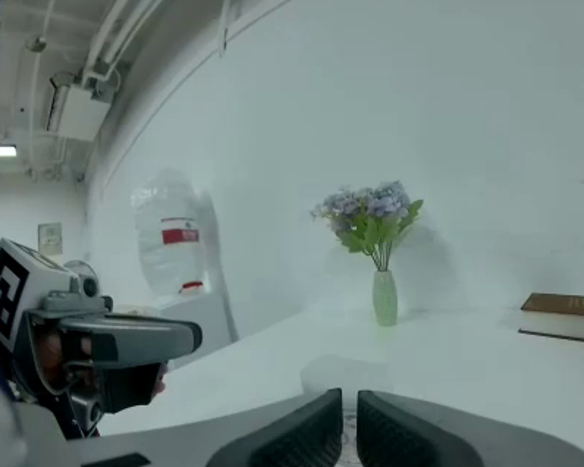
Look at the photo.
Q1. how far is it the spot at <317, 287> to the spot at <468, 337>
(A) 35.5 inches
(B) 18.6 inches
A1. B

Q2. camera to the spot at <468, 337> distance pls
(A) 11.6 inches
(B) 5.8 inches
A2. A

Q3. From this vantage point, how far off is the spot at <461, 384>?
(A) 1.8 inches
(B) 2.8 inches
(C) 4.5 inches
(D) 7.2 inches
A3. D

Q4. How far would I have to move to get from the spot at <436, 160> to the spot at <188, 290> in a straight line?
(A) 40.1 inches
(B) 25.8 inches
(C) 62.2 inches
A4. A

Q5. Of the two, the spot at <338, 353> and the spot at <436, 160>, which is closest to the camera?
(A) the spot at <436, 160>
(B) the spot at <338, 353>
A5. B

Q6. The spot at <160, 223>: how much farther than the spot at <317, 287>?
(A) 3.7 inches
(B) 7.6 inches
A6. B

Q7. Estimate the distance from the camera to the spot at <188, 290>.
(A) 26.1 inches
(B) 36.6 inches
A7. B

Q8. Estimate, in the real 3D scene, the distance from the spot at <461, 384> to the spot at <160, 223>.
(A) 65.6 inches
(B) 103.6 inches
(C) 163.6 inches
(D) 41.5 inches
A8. D

